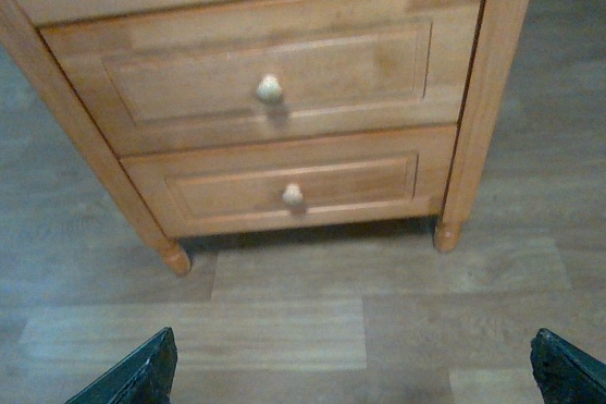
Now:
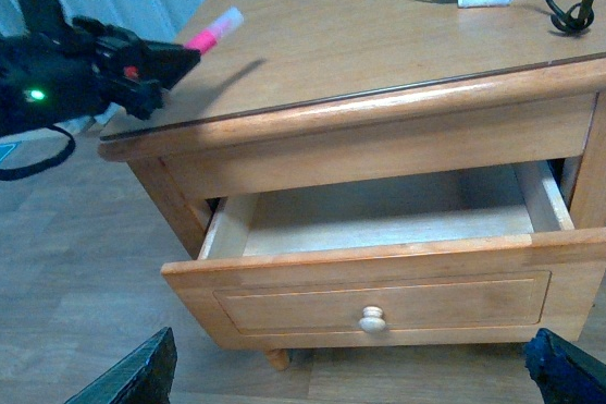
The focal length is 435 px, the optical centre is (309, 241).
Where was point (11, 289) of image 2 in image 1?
out of view
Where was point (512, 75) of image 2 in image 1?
out of view
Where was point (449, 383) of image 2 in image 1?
[358, 275]
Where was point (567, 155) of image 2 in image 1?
out of view
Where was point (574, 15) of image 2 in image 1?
out of view
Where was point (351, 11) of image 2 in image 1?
out of view
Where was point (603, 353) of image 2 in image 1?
[502, 238]
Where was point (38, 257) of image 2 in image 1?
out of view
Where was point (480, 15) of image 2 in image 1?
out of view
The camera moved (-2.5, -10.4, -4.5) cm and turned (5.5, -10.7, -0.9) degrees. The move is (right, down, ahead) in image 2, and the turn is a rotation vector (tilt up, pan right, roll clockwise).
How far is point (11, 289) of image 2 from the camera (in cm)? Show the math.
In image 1: out of view, so can't triangulate
Estimated depth ≈ 107.7 cm
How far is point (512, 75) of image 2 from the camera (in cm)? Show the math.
In image 1: out of view, so can't triangulate
Estimated depth ≈ 31.1 cm
